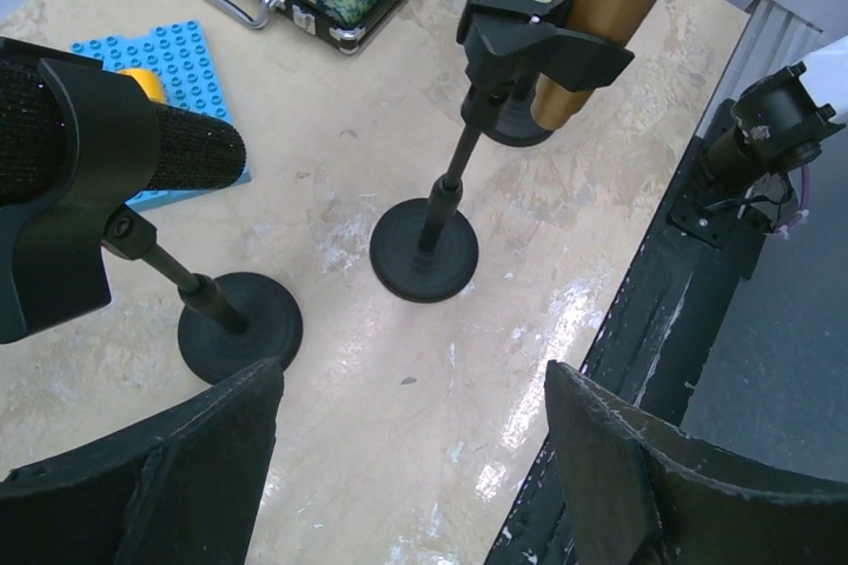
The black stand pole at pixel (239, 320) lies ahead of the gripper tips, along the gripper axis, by 19.1 centimeters.
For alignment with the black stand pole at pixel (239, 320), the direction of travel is left.
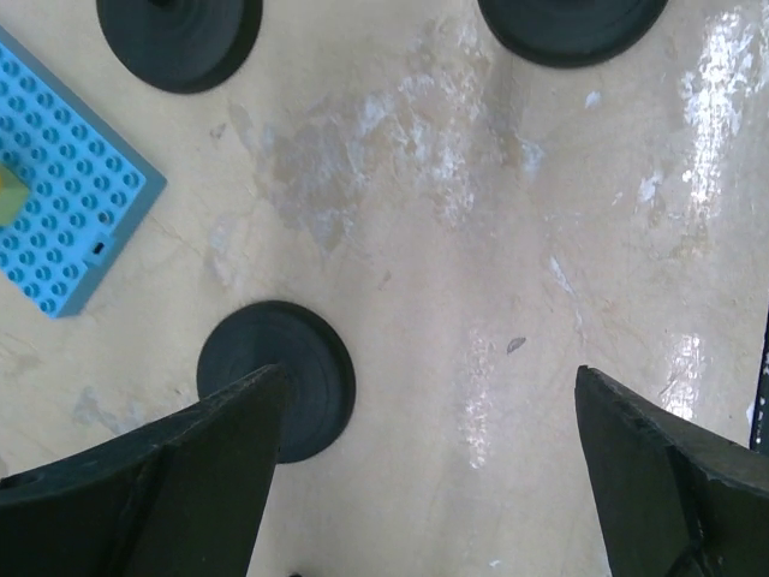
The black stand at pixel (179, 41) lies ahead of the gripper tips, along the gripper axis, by 24.9 centimeters.
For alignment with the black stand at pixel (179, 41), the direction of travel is left.
